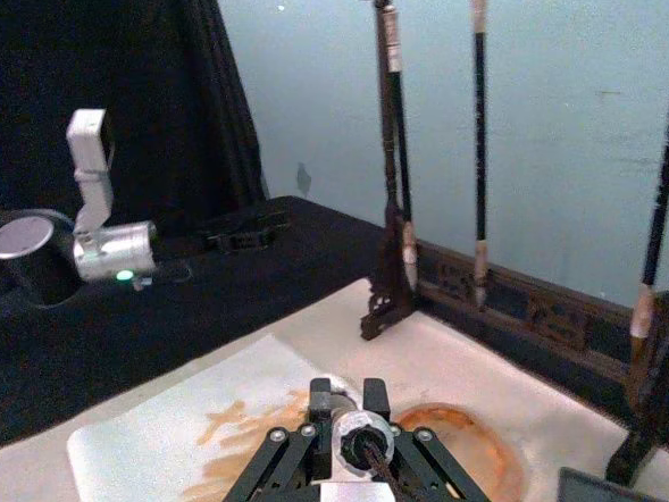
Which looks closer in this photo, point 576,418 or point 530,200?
point 576,418

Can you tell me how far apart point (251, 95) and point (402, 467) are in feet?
3.307

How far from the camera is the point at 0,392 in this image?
0.511 meters

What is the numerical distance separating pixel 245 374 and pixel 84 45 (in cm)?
78.9

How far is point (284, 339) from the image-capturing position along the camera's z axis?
520 millimetres

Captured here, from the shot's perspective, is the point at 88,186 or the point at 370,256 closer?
the point at 88,186

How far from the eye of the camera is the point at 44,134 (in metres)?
0.876

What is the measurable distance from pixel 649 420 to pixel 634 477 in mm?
39

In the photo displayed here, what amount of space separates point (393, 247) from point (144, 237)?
0.258 m

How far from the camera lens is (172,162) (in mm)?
1028

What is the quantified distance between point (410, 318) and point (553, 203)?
202mm

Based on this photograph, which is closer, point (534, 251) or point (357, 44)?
point (534, 251)

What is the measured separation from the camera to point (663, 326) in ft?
0.917

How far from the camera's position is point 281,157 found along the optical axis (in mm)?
1011

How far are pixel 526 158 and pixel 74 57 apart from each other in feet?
2.842

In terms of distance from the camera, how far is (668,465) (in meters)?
0.311

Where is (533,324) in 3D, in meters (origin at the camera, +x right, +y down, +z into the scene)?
(0.164, 0.060, 0.370)

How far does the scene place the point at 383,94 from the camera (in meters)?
0.408

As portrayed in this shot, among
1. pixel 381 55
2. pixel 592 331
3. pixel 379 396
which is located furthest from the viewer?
pixel 381 55

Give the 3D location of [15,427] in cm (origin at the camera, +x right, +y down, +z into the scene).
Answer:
(-32.9, 18.2, 45.1)

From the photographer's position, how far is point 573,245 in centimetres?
49.1

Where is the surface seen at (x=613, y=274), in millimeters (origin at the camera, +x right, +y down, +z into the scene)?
(289, 24, 464)

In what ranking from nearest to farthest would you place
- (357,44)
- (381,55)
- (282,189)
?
(381,55) < (357,44) < (282,189)
